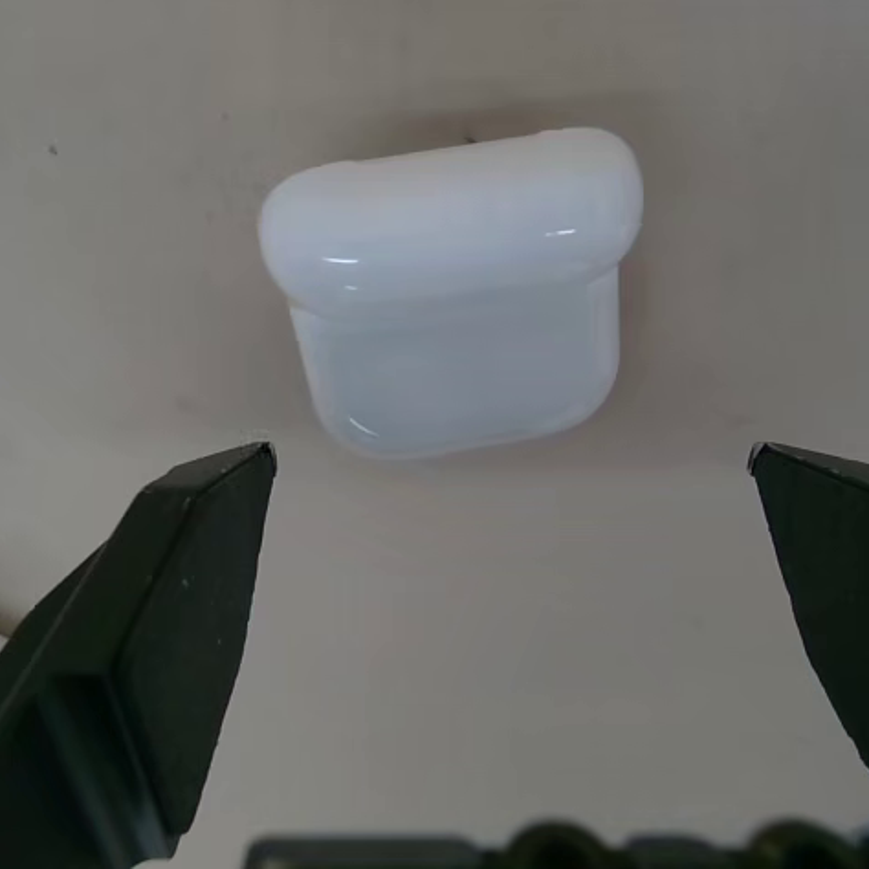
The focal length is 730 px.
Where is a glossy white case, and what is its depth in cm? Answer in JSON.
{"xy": [451, 292], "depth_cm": 9.4}
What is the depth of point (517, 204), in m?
0.09
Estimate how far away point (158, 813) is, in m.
0.07
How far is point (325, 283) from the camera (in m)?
0.09
